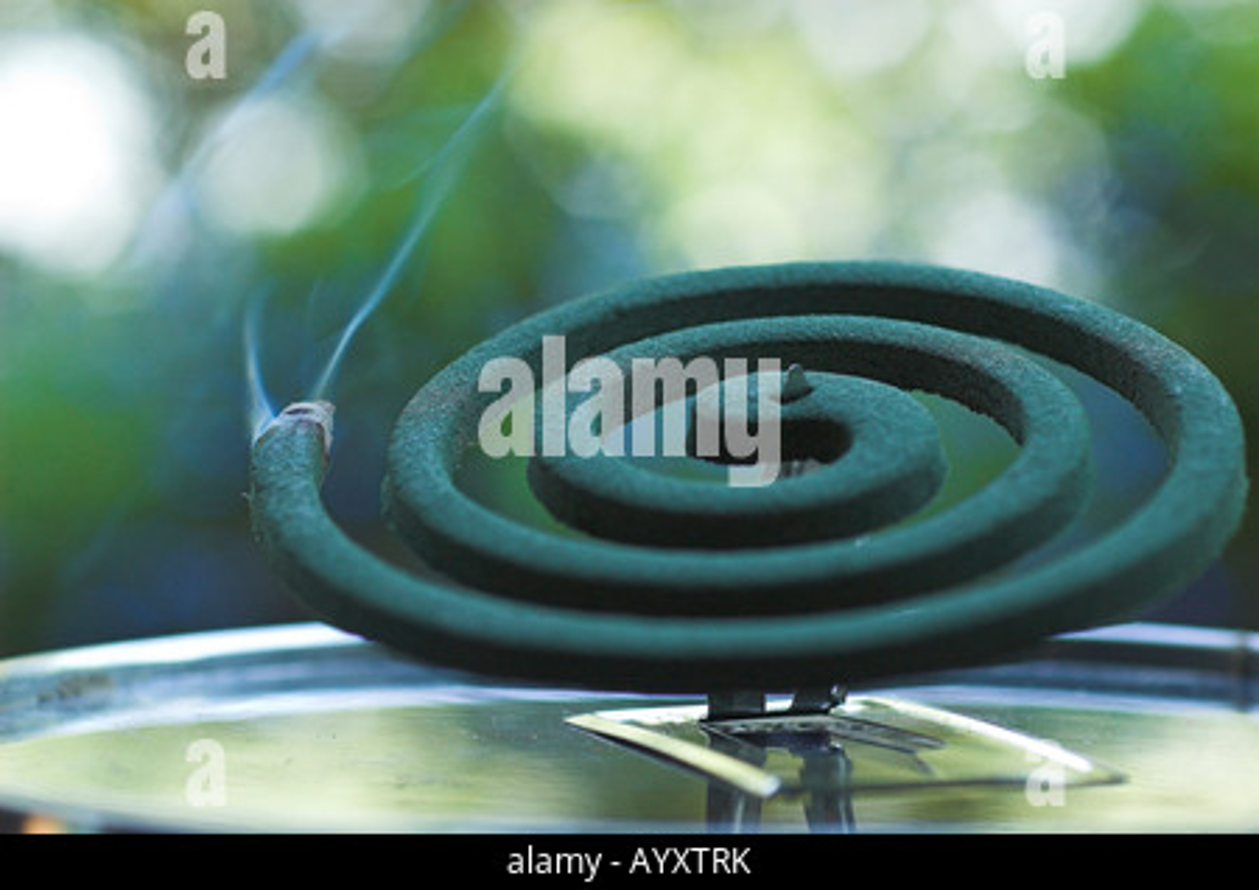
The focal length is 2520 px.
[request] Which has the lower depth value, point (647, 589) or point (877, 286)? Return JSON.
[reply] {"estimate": "point (647, 589)"}
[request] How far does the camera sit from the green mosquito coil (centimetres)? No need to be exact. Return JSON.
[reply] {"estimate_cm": 28}
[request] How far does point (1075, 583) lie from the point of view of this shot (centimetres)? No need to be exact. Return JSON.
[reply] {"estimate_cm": 26}
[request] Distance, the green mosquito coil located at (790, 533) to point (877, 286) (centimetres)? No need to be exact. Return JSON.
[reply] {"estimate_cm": 5}
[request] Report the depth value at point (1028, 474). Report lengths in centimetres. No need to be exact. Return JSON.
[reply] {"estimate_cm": 28}
